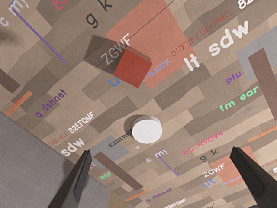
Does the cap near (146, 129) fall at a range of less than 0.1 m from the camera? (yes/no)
no
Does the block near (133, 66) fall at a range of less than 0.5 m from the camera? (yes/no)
yes
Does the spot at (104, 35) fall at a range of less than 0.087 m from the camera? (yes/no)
no
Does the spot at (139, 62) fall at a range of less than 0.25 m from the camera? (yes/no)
yes
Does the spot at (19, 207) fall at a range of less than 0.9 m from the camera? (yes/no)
yes
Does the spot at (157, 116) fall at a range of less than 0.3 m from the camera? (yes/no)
yes
